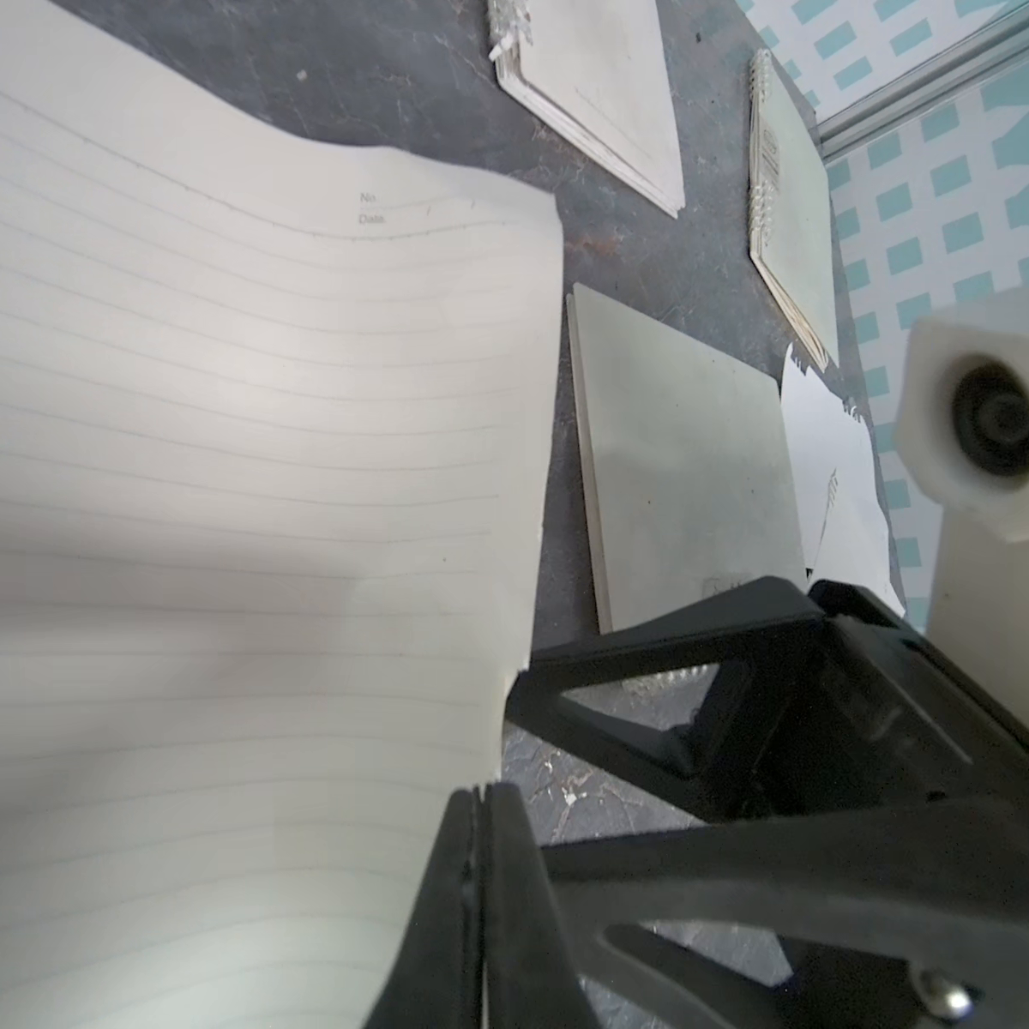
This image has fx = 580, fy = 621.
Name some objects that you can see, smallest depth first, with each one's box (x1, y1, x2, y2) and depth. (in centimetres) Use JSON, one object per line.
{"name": "spiral notebook", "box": [488, 0, 685, 217], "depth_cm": 26.8}
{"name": "spiral notebook", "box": [567, 284, 806, 632], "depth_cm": 28.0}
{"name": "spiral notebook", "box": [749, 50, 837, 369], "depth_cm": 44.9}
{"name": "torn white paper", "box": [781, 350, 890, 581], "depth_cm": 45.2}

